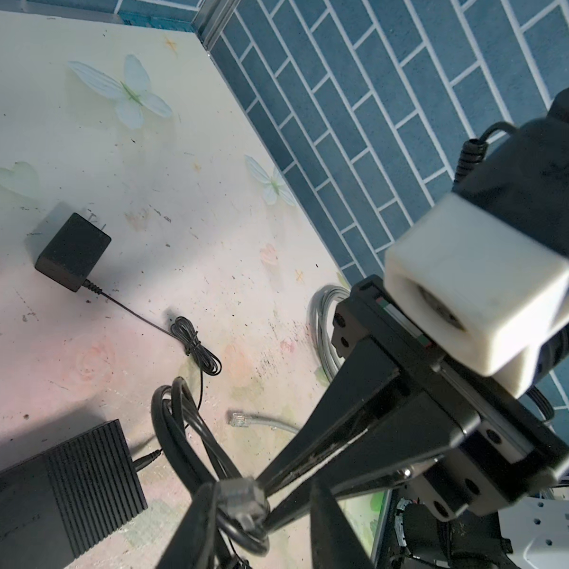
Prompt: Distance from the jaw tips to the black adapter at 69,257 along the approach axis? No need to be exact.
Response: Approx. 19 cm.

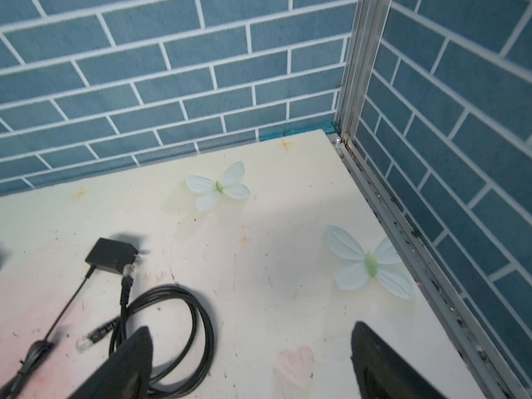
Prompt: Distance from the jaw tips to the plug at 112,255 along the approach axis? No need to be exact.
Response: Approx. 18 cm.

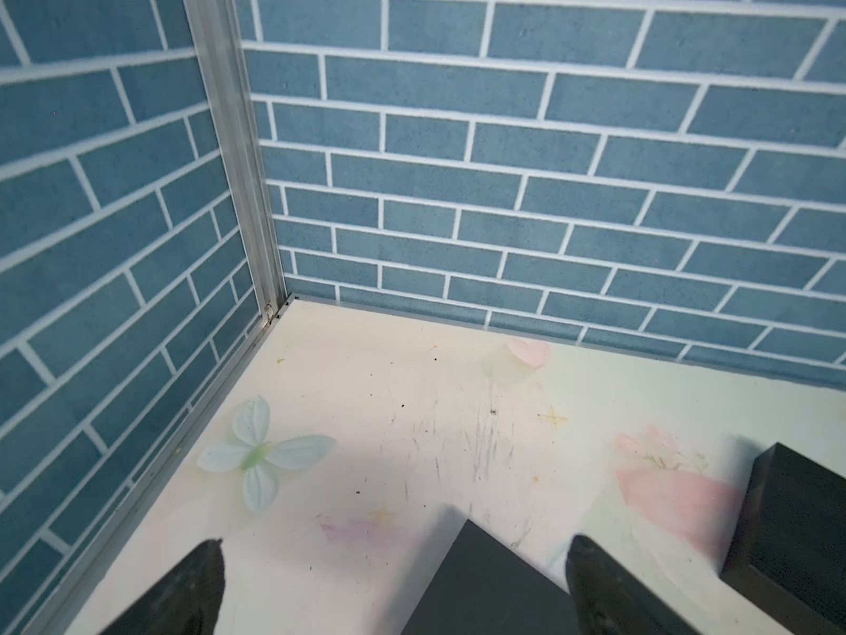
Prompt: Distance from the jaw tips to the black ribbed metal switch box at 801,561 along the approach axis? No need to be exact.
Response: Approx. 10 cm.

